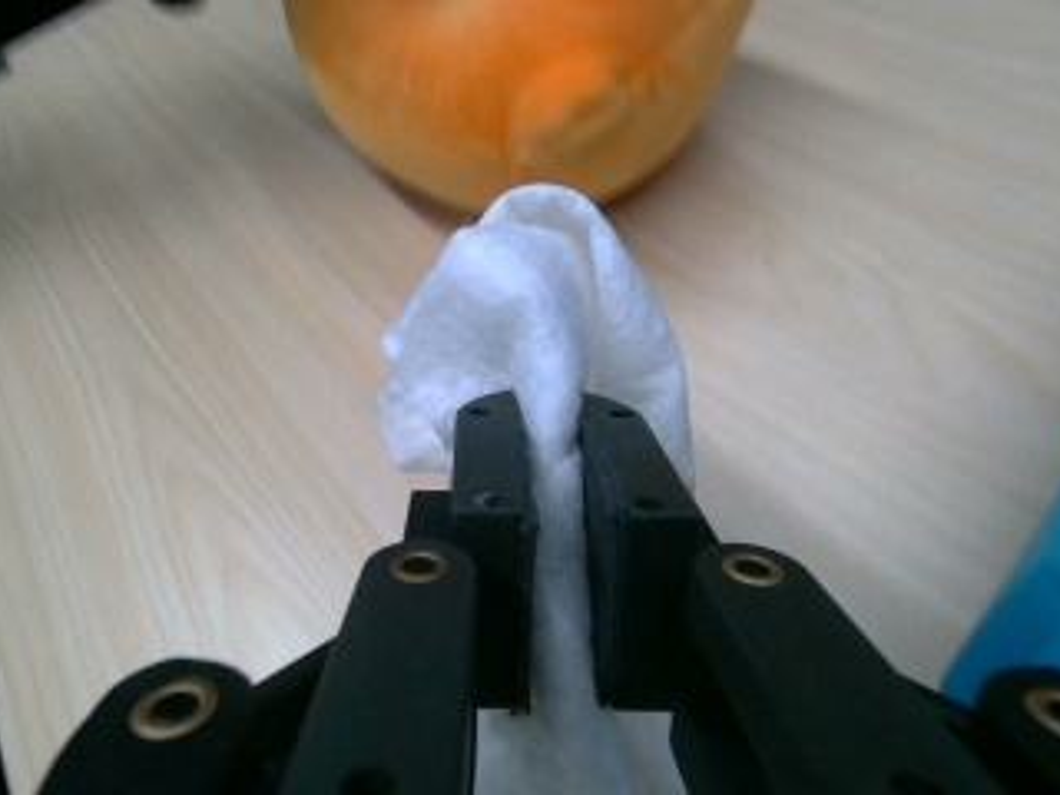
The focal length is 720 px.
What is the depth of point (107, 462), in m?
0.225
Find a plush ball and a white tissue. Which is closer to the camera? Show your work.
Plush ball: at (491, 94), depth ≈ 18.4 cm
White tissue: at (531, 319), depth ≈ 10.4 cm
Compare the depths: 10.4 < 18.4
Closer to the camera: white tissue
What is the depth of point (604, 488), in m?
0.081
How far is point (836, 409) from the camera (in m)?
0.178
